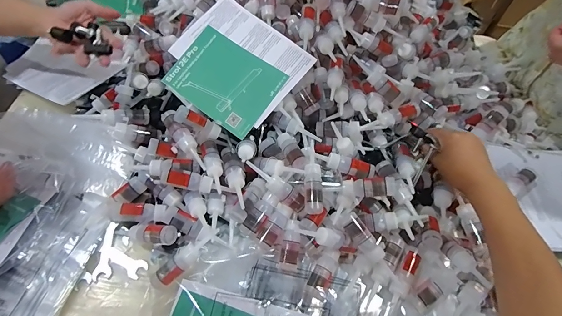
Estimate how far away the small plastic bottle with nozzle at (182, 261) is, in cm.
44.1
